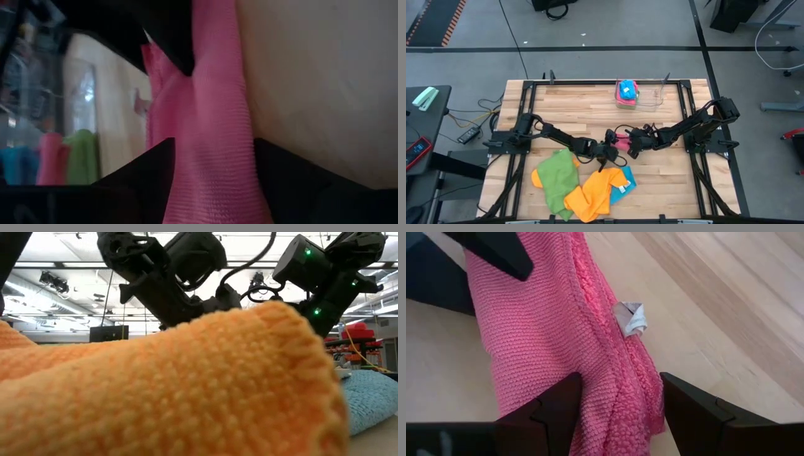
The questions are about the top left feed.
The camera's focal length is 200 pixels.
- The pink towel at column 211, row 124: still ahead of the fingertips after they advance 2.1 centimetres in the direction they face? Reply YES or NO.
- NO
